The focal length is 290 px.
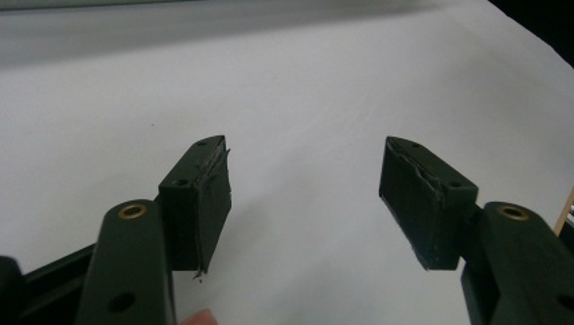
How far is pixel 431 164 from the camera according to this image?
0.08m

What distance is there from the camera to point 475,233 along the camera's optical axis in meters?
0.07

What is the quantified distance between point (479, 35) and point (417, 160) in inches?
15.12

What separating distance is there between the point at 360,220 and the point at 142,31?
0.556 ft

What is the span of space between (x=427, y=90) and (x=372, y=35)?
2.83 inches

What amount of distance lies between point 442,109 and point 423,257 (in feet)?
0.65

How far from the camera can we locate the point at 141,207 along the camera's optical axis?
0.07m

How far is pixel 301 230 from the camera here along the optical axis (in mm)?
140

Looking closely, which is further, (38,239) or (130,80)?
(130,80)

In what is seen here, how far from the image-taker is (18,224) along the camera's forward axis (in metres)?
0.10

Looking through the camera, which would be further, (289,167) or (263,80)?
(263,80)

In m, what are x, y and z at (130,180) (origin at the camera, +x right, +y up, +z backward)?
(-0.068, -0.008, -0.127)

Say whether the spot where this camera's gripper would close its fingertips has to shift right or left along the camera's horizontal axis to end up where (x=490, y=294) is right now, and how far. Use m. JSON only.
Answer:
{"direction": "right", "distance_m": 0.039}

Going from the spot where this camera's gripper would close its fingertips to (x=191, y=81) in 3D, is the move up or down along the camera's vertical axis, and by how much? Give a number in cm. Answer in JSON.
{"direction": "up", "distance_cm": 4.2}

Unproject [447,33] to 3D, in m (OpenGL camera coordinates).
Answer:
(0.185, 0.150, -0.337)

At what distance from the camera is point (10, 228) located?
104 mm

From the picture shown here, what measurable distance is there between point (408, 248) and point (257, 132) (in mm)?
102

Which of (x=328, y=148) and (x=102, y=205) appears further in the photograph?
(x=328, y=148)

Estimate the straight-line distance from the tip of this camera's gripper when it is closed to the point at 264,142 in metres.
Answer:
0.06

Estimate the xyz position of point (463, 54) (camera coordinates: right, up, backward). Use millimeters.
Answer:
(193, 118, -319)

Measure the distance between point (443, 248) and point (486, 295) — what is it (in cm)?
1.7

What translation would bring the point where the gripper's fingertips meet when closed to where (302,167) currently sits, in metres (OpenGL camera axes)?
(0.004, -0.007, -0.054)

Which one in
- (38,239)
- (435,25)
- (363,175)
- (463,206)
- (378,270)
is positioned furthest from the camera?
(435,25)

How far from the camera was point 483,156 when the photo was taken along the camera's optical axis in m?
0.23

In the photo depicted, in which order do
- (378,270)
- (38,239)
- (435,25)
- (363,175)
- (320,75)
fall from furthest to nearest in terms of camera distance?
(435,25)
(320,75)
(363,175)
(378,270)
(38,239)

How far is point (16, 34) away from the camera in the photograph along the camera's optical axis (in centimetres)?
14.8

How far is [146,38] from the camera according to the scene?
17.6 centimetres
